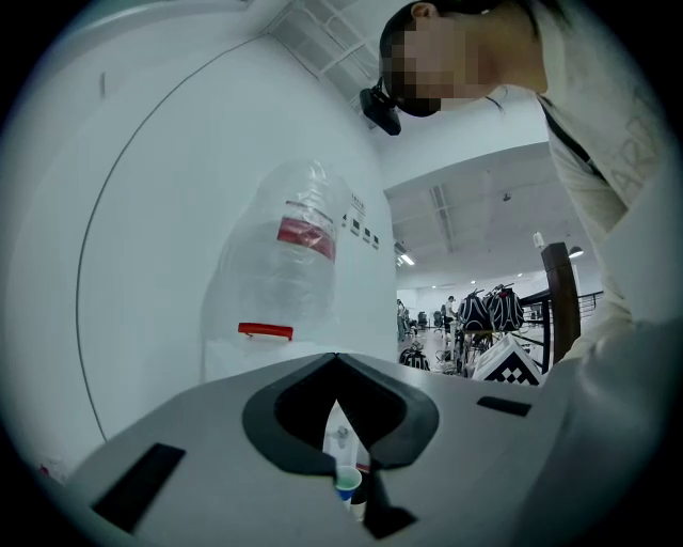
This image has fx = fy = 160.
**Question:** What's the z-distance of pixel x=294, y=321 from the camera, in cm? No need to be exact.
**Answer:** 31

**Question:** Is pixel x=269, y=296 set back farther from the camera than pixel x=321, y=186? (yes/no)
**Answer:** No.

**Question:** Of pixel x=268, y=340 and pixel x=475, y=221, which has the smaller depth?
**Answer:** pixel x=268, y=340

